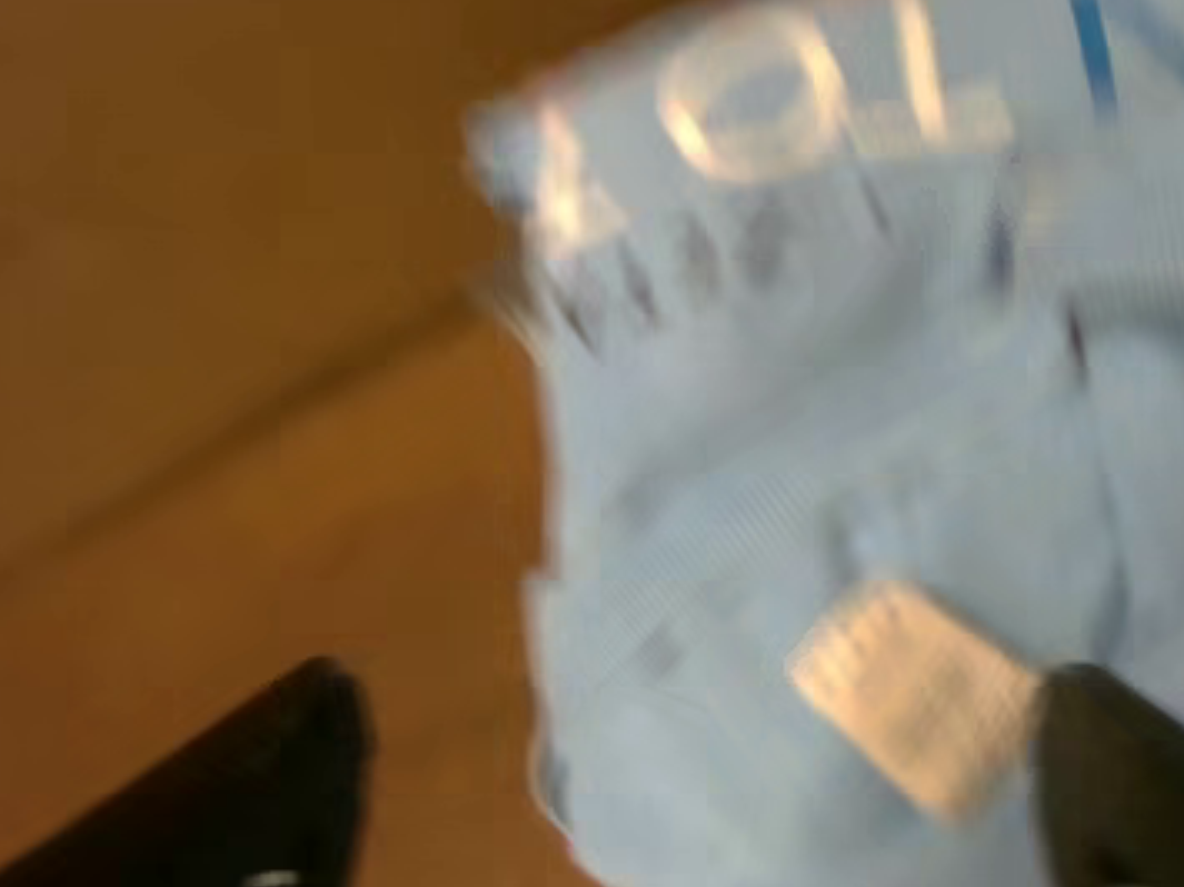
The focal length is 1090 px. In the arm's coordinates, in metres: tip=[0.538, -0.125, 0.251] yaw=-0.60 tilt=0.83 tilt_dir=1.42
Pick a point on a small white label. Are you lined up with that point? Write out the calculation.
Small white label: at (912, 681)
Going straight down, the gripper lands at: (981, 691)
Error right in the picture ≈ -0.013 m
Error up in the picture ≈ 0.002 m
Picture right, in the arm's axes = (cos(yaw), sin(yaw)) = (cos(-0.60), sin(-0.60)) = (0.825, -0.565)
Picture up, in the arm's axes = (-sin(yaw), cos(yaw)) = (0.565, 0.825)
Move = error right × picture right + error up × picture up = -0.013 × (0.825, -0.565) + 0.002 × (0.565, 0.825) = (-0.010, 0.009) m
New position = tip + move = (0.538, -0.125) + (-0.010, 0.009) = (0.528, -0.116) m
Distance to move = √((-0.010)² + 0.009²) = 0.013 m
Lined up (within 0.02 m)? 0.013 < 0.02, so yes
